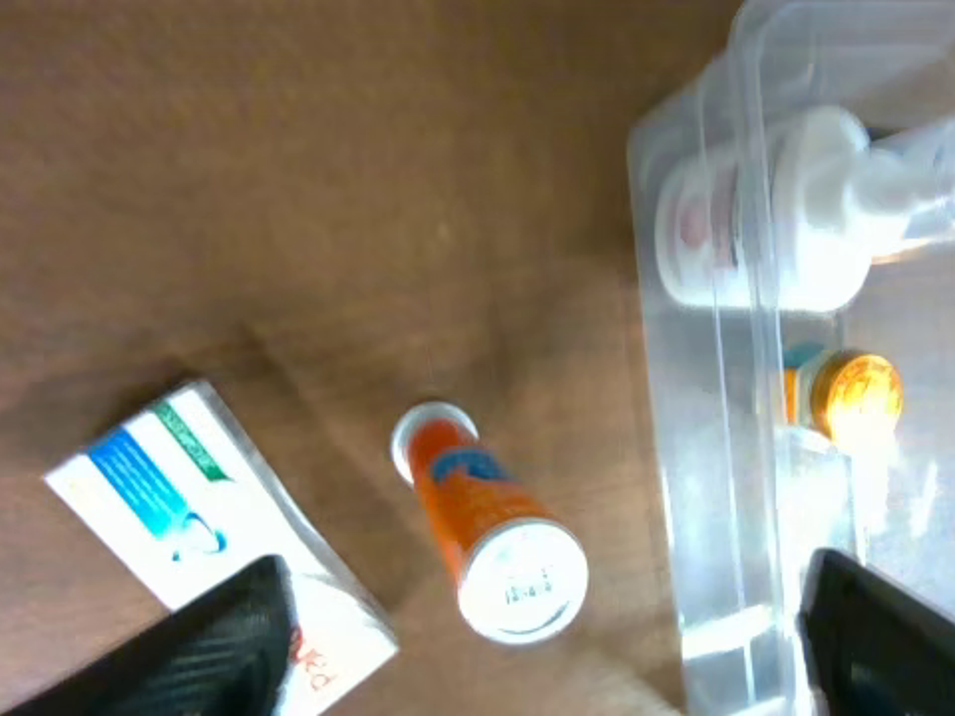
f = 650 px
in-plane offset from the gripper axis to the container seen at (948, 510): right by 222 millimeters / down by 163 millimeters
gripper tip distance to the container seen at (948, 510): 351 millimeters
